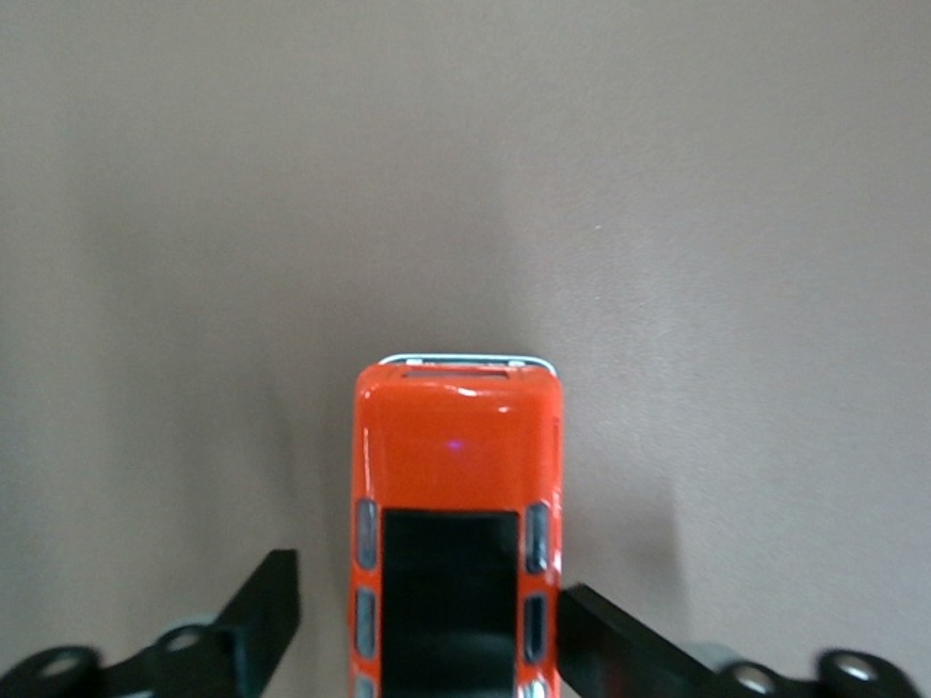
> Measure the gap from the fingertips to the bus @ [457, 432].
approx. 2.5 inches
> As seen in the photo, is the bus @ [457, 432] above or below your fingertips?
above
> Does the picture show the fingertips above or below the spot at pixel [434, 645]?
above
